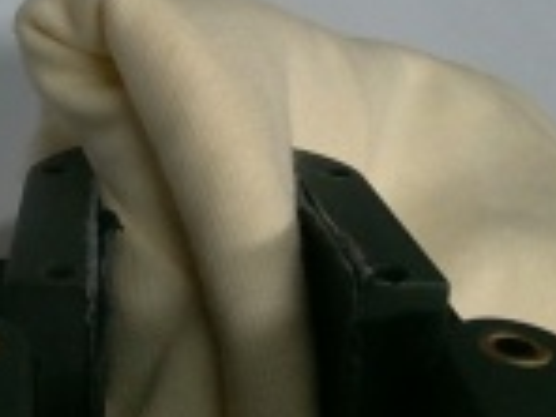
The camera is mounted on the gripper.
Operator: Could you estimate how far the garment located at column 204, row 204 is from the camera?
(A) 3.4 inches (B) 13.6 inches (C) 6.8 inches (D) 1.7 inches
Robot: (A)
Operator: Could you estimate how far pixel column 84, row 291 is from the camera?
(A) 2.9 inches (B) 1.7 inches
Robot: (A)
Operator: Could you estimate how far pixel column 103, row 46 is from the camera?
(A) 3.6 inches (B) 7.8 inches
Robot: (A)
